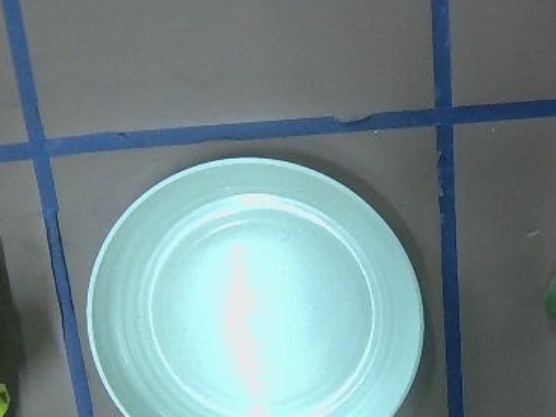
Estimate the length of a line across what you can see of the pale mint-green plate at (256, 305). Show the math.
Actual size: about 19.8 cm
Edges: (88, 318), (422, 318)
Size in the image = 422 - 88 = 334 px
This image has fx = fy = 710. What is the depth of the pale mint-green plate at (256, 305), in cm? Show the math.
Distance = focal length * actual size / size in the image = 710 * 19.8 / 334 = 42.1 cm
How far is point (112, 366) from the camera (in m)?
0.427
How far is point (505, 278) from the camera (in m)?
0.436
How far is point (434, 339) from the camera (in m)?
0.446
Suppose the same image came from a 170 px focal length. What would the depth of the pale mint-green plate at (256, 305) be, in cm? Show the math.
Distance = focal length * actual size / size in the image = 170 * 19.8 / 334 = 10.1 cm
